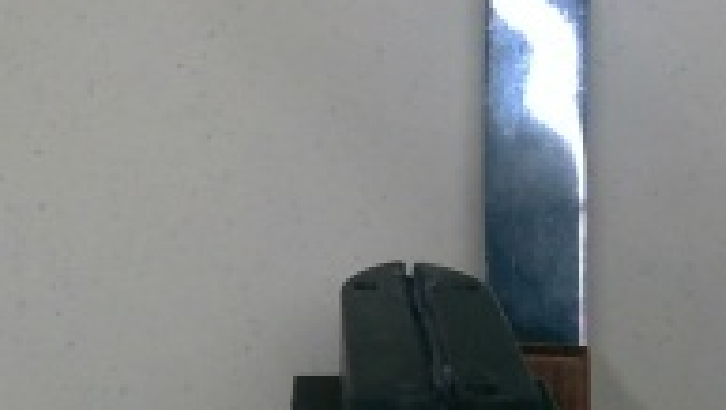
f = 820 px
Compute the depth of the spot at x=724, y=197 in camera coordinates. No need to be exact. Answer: Approx. 115 mm
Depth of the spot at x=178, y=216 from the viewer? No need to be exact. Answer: Approx. 122 mm
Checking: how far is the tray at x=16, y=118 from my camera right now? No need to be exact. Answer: Approx. 129 mm
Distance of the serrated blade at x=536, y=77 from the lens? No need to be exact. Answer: Approx. 122 mm
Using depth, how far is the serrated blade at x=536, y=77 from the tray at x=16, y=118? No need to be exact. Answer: Approx. 80 mm
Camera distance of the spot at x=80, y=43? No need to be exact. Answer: Approx. 132 mm
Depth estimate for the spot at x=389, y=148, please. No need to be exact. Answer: Approx. 122 mm
